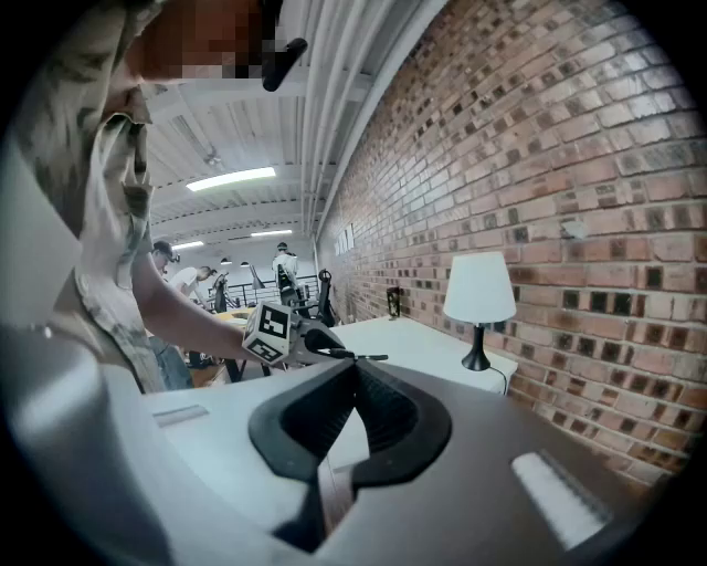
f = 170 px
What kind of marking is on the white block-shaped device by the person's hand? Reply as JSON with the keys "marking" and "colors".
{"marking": "square, blocky fiducial-style patterns", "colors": ["black", "white"]}
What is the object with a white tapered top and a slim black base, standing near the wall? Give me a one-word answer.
Lamp
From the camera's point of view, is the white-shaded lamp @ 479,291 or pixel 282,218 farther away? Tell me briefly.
Probably pixel 282,218.
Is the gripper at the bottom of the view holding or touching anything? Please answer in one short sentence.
The gripper doesn't appear to be holding anything.
